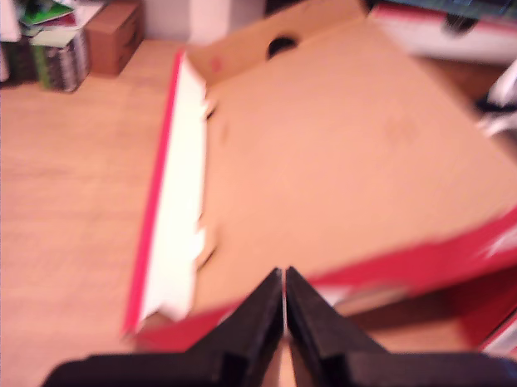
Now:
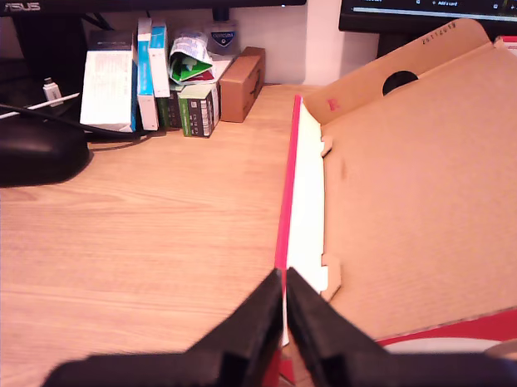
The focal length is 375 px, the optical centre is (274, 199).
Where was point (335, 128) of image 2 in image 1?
[219, 90]
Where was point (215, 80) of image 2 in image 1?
[79, 28]
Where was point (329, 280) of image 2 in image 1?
[206, 242]
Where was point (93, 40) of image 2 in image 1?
out of view
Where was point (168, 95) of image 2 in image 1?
[15, 39]
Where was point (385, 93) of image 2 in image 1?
[269, 57]
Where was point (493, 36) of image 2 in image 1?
[367, 10]
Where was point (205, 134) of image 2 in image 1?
[67, 90]
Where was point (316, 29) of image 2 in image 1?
out of view
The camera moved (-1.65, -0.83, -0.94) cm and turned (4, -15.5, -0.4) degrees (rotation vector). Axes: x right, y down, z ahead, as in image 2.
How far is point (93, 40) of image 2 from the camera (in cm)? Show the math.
Match in image 1: out of view, so can't triangulate
Depth by eye ~ 45.8 cm
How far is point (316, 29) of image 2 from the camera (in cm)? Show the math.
Match in image 1: out of view, so can't triangulate
Depth by eye ~ 55.4 cm
